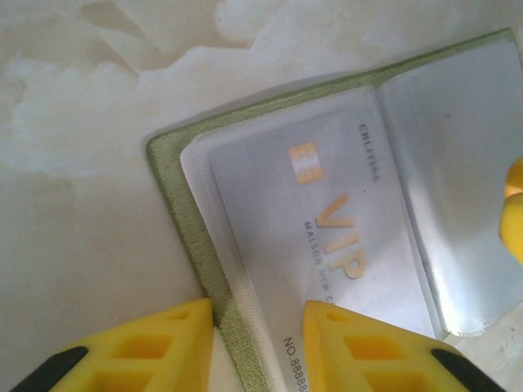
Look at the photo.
* **the pale grey VIP credit card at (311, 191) left-right relation to gripper:** right
* **axial distance tip to the pale grey VIP credit card:** 22 mm
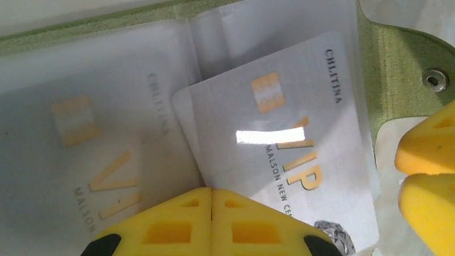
* **the pale credit card at (270, 125) left-right relation to gripper:** right
* **axial distance tip to the pale credit card at (270, 125):** 9 mm
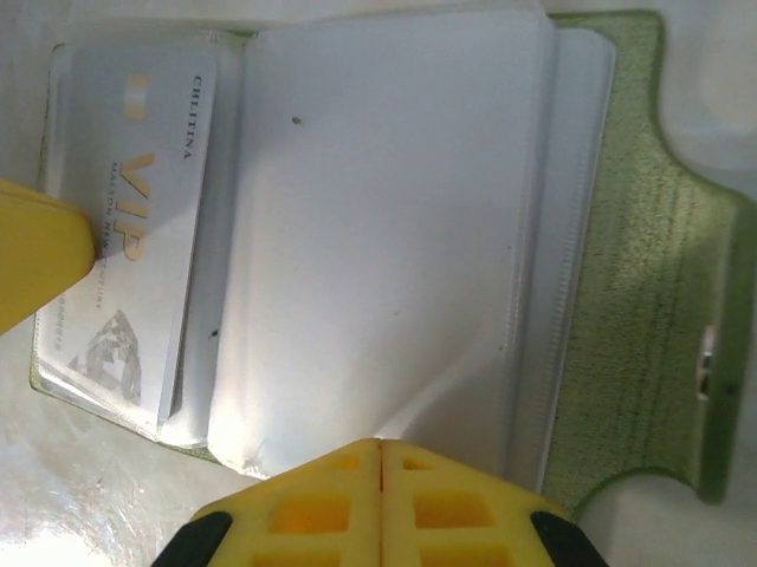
* **the pale credit card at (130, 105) left-right relation to gripper:** left
* **axial distance tip to the pale credit card:** 54 mm
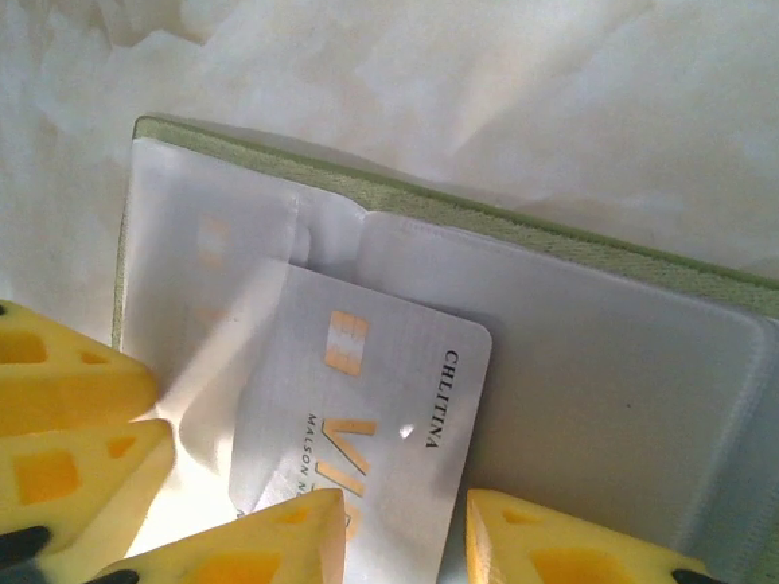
* **axial distance tip to the pocketed credit card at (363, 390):** 19 mm
